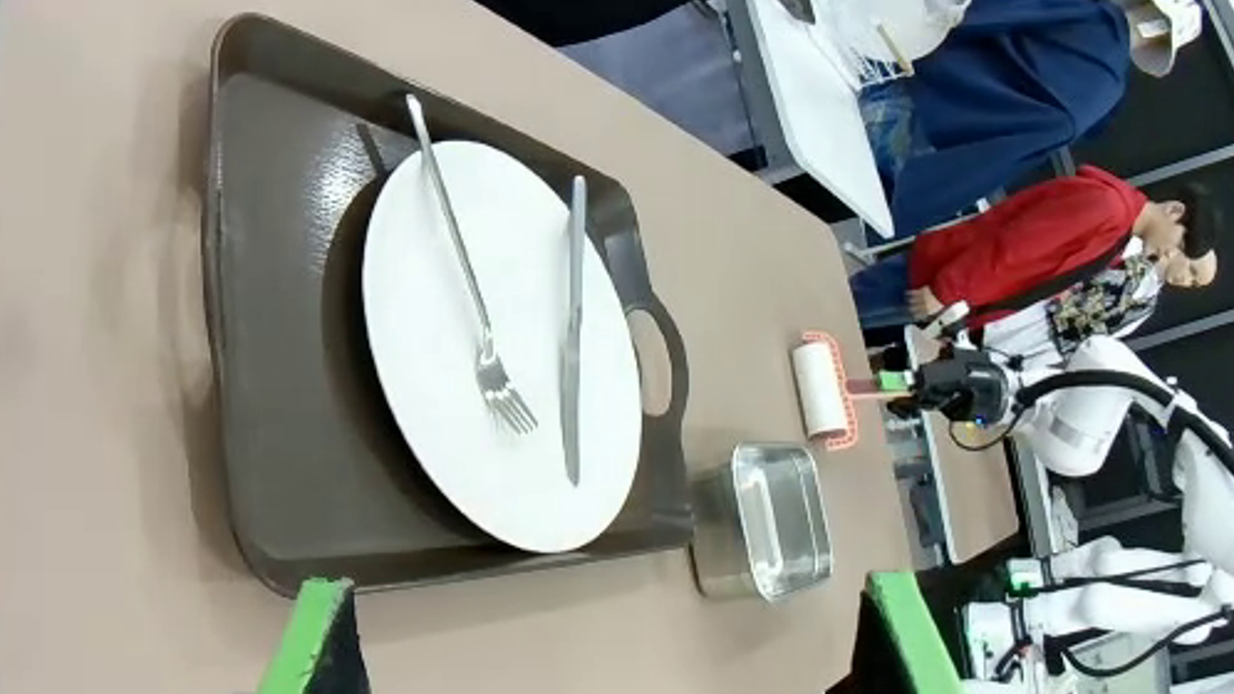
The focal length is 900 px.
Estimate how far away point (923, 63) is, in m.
1.86
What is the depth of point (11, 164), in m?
0.31
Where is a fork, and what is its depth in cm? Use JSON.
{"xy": [504, 397], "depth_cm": 52.1}
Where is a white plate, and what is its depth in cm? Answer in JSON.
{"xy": [504, 477], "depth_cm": 50.7}
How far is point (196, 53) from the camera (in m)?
0.41
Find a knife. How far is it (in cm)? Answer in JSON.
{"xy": [581, 187], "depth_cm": 62.7}
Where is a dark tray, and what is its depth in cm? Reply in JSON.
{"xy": [333, 496], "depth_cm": 41.3}
